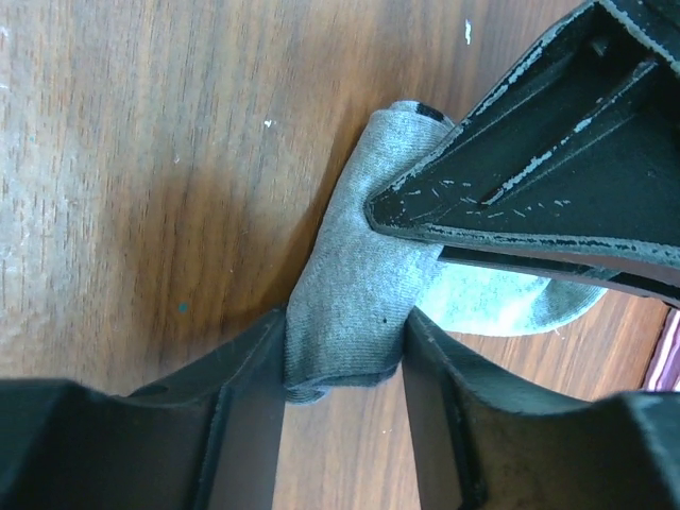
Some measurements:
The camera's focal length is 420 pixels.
* **pixel (213,478) depth estimate:** 2.6 in.
* **estimated 3D distance, pixel (100,78) to pixel (340,479):** 7.1 in.
* **farther target (pixel (414,440), pixel (340,479)):** Pixel (340,479).
* **deeper object, pixel (237,363) vs pixel (6,351):** Pixel (6,351).
* **3D distance between pixel (421,165) and pixel (213,478):** 3.8 in.
* **camera-to-pixel (100,78) distance:** 4.3 in.
* **real distance pixel (237,363) to pixel (414,440):** 2.3 in.
